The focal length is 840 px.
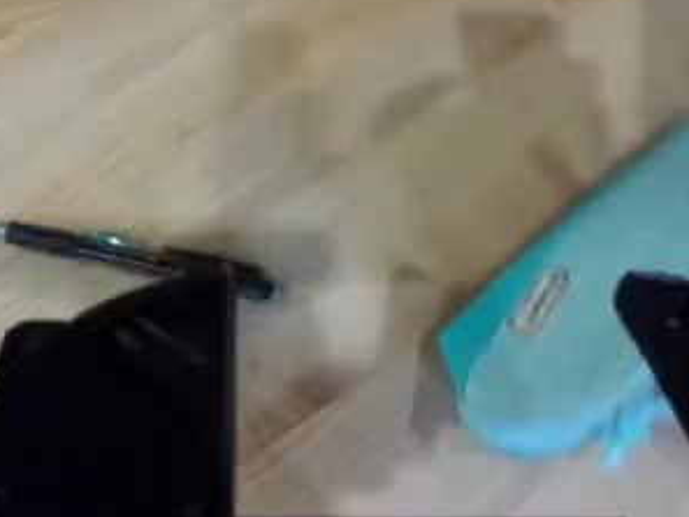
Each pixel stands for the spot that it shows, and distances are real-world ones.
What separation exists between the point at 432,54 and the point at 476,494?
21.9cm

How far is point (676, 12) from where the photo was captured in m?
0.47

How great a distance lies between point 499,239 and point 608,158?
73mm

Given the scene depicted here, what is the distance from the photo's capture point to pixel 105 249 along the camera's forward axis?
0.39 metres

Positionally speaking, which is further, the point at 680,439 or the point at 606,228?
the point at 680,439

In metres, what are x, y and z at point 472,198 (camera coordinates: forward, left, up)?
(0.434, -0.063, 0.031)

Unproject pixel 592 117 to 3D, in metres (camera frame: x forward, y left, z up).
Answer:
(0.452, -0.126, 0.073)

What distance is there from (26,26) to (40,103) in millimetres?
39

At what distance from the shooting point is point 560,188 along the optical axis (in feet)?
1.46

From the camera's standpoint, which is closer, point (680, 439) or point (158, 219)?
point (158, 219)

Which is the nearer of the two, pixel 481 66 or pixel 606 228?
pixel 606 228

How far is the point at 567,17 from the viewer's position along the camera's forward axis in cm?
45.4

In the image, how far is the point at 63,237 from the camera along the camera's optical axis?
1.249ft

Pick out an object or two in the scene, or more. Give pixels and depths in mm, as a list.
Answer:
- pen [126,253]: 387 mm

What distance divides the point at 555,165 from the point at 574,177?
0.037 feet

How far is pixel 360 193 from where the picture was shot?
0.42 meters

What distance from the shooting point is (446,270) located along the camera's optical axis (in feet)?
1.40

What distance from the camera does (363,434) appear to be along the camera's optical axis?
1.350ft
